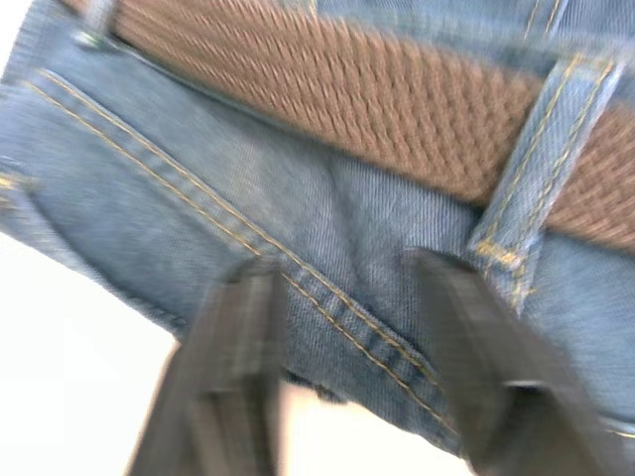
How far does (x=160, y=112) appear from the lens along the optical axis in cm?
12.7

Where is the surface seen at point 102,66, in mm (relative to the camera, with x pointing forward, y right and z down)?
(133, -74, -59)

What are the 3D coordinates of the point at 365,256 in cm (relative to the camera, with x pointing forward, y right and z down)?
(10.5, 1.3, 0.6)

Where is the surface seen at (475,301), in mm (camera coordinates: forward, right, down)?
(71, 29, 12)

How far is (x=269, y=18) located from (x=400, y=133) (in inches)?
1.96

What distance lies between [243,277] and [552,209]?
7.4 centimetres

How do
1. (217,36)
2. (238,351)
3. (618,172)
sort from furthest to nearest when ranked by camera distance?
(217,36), (618,172), (238,351)

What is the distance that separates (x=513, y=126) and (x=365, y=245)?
0.151ft

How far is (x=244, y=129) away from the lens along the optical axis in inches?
4.76

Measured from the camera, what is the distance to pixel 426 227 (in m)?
0.100

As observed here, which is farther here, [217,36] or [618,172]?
[217,36]

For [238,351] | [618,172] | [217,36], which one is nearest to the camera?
[238,351]

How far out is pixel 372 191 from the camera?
106 mm

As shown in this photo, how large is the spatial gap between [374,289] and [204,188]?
0.059 meters

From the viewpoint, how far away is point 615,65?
0.284ft

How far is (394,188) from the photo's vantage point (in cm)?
10.4

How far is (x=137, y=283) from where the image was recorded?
0.383 ft

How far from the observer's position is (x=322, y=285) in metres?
0.106

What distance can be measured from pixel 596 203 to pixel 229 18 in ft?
0.358

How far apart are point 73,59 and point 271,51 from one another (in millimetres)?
79

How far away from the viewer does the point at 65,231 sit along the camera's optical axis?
118 mm

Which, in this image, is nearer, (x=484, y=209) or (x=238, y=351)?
(x=238, y=351)

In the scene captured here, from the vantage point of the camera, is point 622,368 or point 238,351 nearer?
point 238,351
